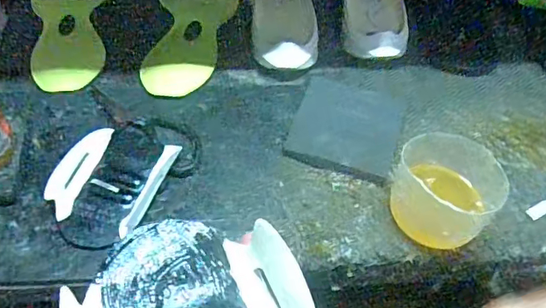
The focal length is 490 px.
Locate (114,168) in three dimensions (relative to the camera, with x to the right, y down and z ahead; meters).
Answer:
(-0.170, 0.016, 0.529)

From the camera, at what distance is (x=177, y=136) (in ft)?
1.871

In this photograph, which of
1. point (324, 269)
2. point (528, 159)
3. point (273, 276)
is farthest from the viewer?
point (528, 159)

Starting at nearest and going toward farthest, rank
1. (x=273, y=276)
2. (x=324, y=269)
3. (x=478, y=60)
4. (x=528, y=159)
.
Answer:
(x=273, y=276) < (x=324, y=269) < (x=528, y=159) < (x=478, y=60)

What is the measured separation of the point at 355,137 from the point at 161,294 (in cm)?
37.1

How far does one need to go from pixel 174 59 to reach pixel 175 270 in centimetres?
46.9

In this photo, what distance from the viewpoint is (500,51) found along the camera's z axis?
0.630 metres

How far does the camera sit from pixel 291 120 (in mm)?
590

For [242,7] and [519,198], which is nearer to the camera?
[519,198]

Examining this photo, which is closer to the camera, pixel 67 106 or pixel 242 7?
pixel 67 106

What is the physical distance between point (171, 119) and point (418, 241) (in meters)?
0.311

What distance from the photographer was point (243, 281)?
252mm

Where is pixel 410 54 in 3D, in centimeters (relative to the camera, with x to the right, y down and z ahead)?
(17.5, -12.7, 63.1)

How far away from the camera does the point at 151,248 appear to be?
0.819 feet

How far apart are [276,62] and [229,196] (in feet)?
0.648

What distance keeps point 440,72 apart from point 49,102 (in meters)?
0.485

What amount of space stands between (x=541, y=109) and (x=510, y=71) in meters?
0.063

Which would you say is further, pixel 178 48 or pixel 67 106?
pixel 178 48

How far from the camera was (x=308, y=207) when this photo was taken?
0.516 m

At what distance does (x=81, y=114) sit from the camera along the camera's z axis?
23.30 inches

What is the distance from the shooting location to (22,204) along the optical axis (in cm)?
50.6

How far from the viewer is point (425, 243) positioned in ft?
1.557

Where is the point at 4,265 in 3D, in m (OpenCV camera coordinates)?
(-0.257, 0.107, 0.474)
